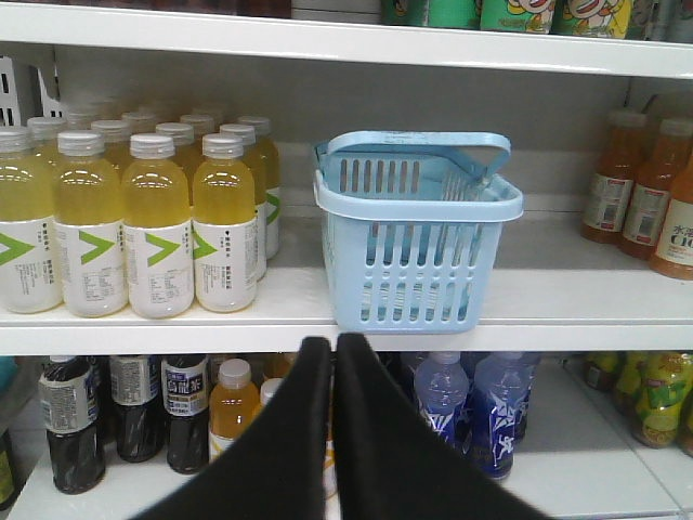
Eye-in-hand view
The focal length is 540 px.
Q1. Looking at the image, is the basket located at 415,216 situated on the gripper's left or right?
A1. Right.

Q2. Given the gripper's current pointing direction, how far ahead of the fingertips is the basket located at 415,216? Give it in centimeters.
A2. 35.0 cm.

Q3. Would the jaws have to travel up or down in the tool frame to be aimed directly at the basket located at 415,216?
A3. Down.

